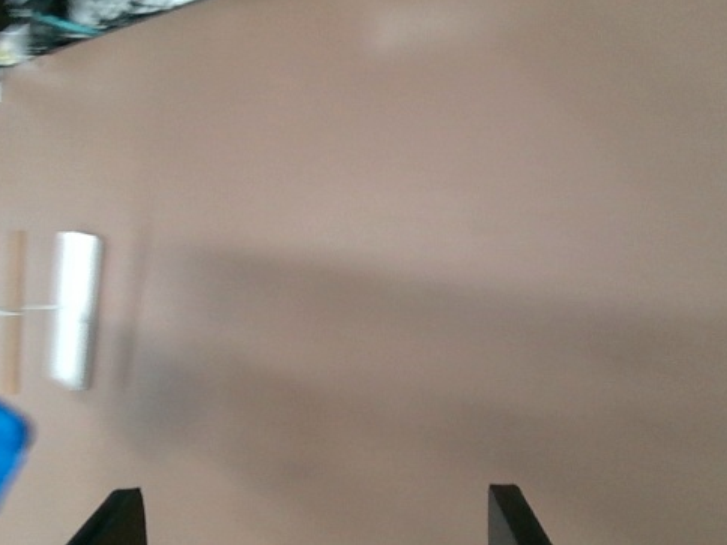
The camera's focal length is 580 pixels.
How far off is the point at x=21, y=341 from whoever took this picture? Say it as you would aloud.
one hundred eleven centimetres
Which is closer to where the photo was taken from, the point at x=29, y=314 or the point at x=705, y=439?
the point at x=705, y=439
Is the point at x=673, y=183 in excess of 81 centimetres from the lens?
no
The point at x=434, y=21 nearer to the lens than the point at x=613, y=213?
no
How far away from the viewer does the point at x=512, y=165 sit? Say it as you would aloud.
forty-five centimetres
